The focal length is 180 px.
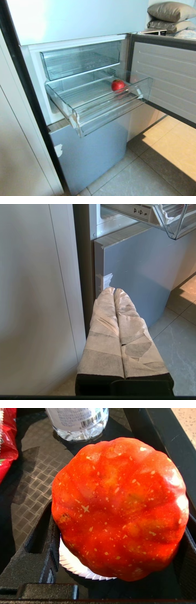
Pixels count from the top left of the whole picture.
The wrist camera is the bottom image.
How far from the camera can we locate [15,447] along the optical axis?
0.713 feet

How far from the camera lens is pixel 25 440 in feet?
0.800

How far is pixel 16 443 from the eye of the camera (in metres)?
0.243

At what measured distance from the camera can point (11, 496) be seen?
0.204 metres

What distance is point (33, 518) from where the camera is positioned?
7.47 inches

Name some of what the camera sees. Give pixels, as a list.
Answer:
- white fluted paper cup (77, 567)
- clear bottle (78, 421)

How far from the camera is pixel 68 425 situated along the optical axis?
19.5 cm

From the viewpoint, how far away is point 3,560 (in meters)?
0.171

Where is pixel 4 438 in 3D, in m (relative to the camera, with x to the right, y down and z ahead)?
(-0.108, -0.078, 0.208)

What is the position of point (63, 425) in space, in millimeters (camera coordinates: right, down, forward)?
(-38, -89, 197)

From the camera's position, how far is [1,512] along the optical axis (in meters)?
0.195
